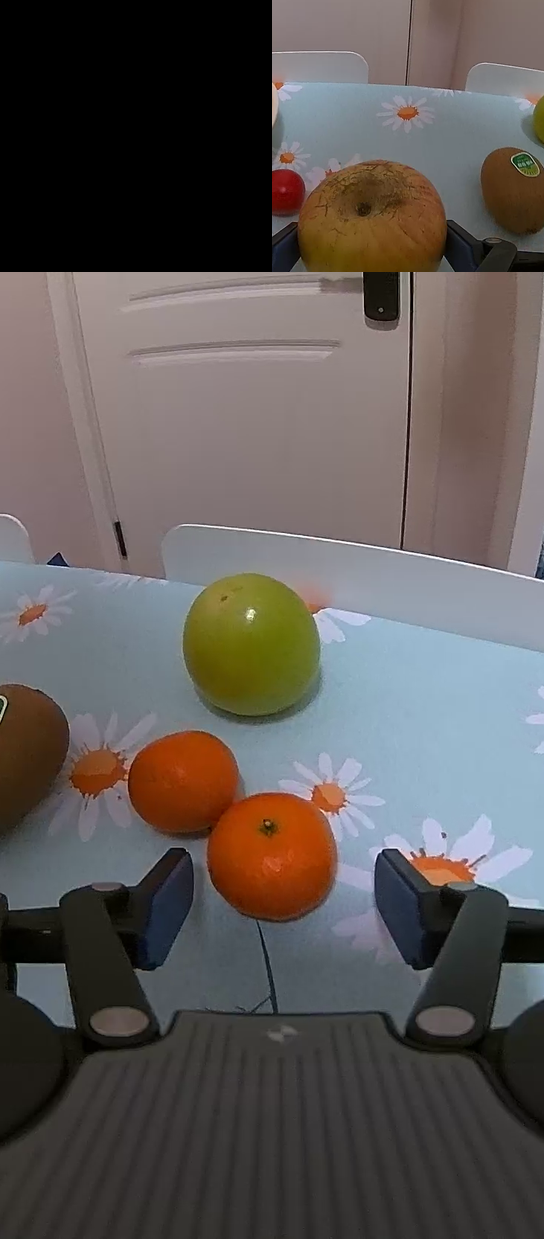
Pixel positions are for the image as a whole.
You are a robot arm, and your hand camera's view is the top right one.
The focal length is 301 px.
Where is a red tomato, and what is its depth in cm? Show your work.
Location: (279, 192)
Edges: (279, 169), (279, 216)
Span in pixels = 216 - 169 = 47 px
Real span ≈ 3.0 cm
Depth = focal length × real span / span in pixels = 301 × 3.0 / 47 = 19.2 cm
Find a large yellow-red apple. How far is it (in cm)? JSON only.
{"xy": [368, 255], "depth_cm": 10.8}
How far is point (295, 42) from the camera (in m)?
1.159
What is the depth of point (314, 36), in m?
1.139
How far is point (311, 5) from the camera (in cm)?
104.7
